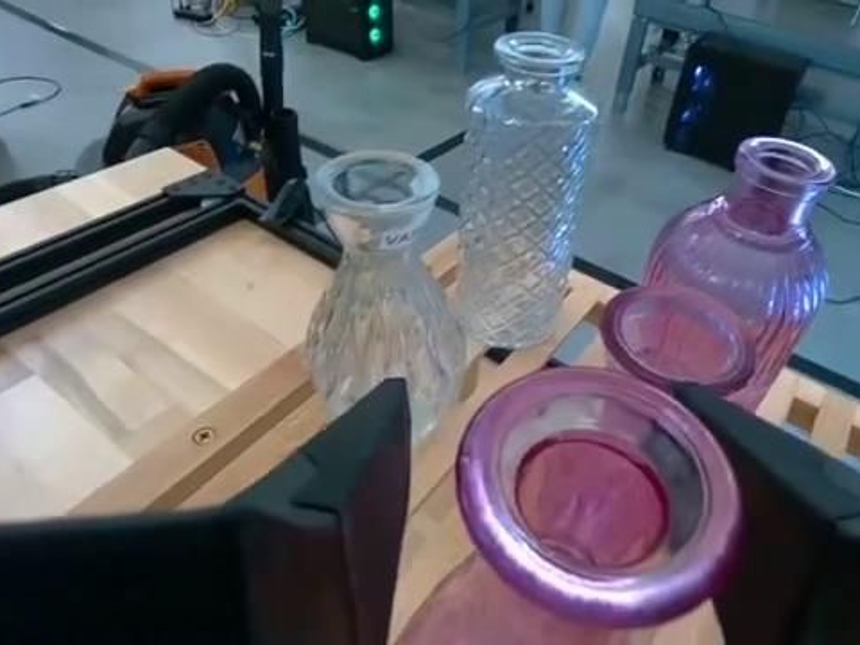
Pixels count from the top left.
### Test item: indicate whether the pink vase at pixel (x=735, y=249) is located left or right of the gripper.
right

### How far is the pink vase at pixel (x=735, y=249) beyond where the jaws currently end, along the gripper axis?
about 9.1 cm

